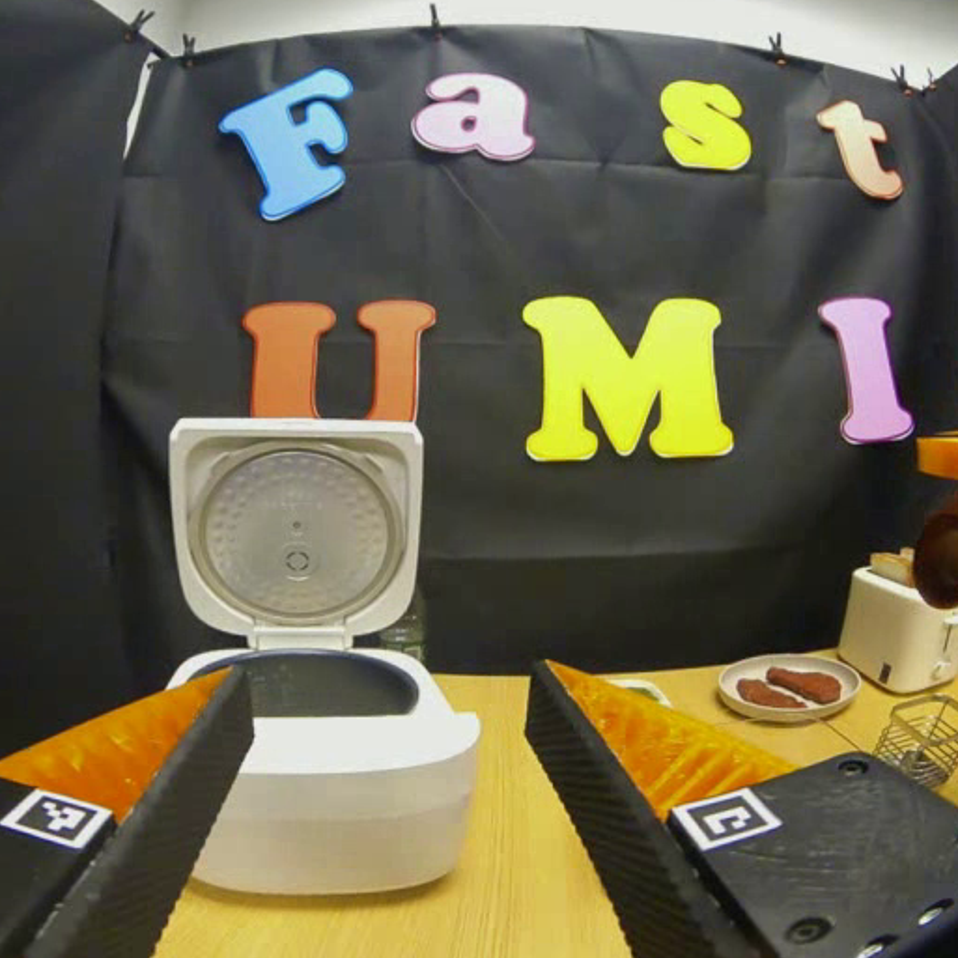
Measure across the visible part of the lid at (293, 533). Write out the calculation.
Actual size ~ 22.7 cm
Opposite edges: (174, 533), (417, 533)
Size in pixels = 417 - 174 = 243 px
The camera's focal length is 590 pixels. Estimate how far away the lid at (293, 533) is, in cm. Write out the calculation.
Distance = focal length * actual size / size in pixels = 590 * 22.7 / 243 = 55.1 cm
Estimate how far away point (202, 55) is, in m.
1.033
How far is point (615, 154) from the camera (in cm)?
97.0
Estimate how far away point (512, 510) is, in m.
0.916
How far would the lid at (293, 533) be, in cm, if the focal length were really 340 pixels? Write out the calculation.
Distance = focal length * actual size / size in pixels = 340 * 22.7 / 243 = 31.8 cm
